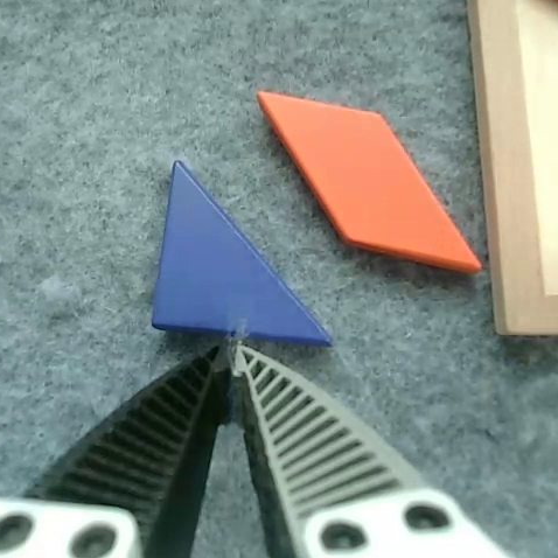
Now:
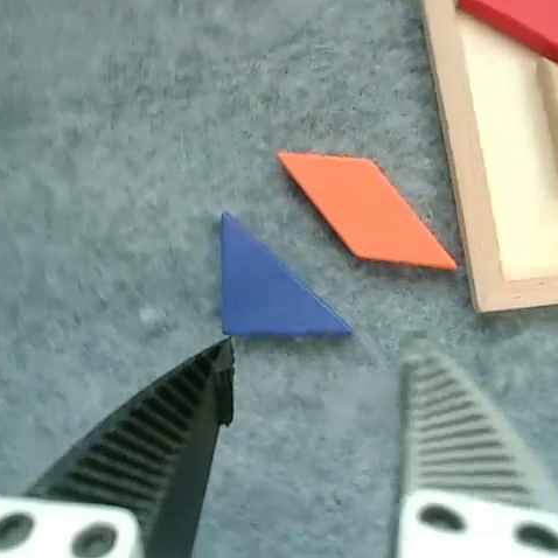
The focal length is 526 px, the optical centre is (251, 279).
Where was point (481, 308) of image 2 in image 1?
[508, 328]
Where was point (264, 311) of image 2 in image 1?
[213, 299]
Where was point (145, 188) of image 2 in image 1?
[80, 122]
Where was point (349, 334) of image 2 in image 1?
[328, 347]
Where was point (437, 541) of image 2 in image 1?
on the gripper
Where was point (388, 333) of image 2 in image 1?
[377, 351]
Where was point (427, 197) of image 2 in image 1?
[447, 178]
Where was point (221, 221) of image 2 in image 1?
[171, 175]
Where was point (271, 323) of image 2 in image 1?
[221, 318]
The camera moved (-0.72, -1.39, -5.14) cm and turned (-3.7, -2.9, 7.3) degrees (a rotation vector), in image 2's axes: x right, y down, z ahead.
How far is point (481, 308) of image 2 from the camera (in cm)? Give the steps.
Match in image 1: (508, 328)
Lens distortion: small
With the camera's turn undone = (508, 328) rotated by (3.7, 2.9, -7.3) degrees = (543, 259)
Shift in x = 543 − 481 = 62 px
Pixels from centre = 543 − 251 = 292 px
Depth = (focal length × move right − pixels from centre × move ahead) ÷ shift = (526 × (-0.72) − 292 × (-5.14)) ÷ 62 = (-378.72 − (-1500.88)) ÷ 62 = 1122.16 ÷ 62 = 18.1 cm
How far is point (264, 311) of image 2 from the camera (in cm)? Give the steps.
Match in image 1: (213, 299)
Lens distortion: small
With the camera's turn undone = (213, 299) rotated by (3.7, 2.9, -7.3) degrees = (240, 268)
Shift in y = 268 − 311 = -43 px
Pixels from centre = 268 − 279 = -11 px
Depth = (focal length × move down − pixels from centre × move ahead) ÷ shift = (526 × (-1.39) − (-11) × (-5.14)) ÷ (-43) = (-731.14 − 56.54) ÷ (-43) = -787.68 ÷ (-43) = 18.3 cm
